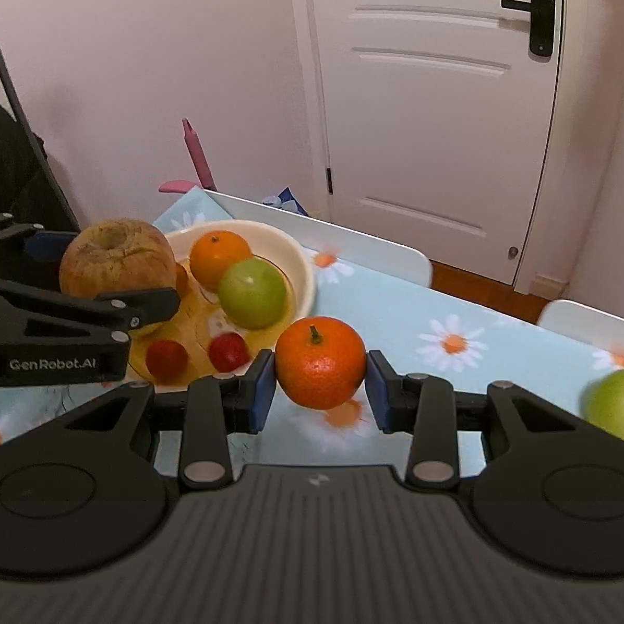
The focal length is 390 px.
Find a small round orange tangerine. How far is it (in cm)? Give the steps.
Pixel: (217, 250)
Edges: (194, 277), (238, 234)
Size in pixels = sqrt((238 - 194)^2 + (277 - 234)^2) = 62 px
Real size ≈ 5.4 cm
Distance = focal length * real size / size in pixels = 390 * 5.4 / 62 = 34.0 cm
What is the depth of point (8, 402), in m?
0.26
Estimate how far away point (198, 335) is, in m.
0.31
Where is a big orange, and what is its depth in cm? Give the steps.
Pixel: (319, 354)
Edges: (320, 316), (320, 409)
Size in pixels = 409 - 316 = 93 px
Real size ≈ 3.3 cm
Distance = focal length * real size / size in pixels = 390 * 3.3 / 93 = 13.8 cm
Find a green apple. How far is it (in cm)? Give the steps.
Pixel: (252, 288)
Edges: (241, 261), (264, 328)
Size in pixels = sqrt((264 - 241)^2 + (328 - 261)^2) = 71 px
Real size ≈ 5.4 cm
Distance = focal length * real size / size in pixels = 390 * 5.4 / 71 = 29.7 cm
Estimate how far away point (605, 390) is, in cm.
19.8
